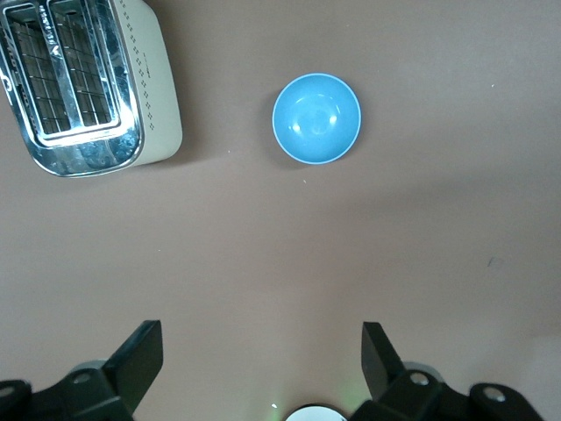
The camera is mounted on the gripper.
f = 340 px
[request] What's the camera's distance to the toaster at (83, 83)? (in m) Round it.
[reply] It's about 0.42 m away.
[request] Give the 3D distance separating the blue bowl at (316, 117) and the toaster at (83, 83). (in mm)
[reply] About 331 mm, straight-line.
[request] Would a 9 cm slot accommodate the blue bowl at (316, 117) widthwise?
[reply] No
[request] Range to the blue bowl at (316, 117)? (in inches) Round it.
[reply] About 22 in from the camera.
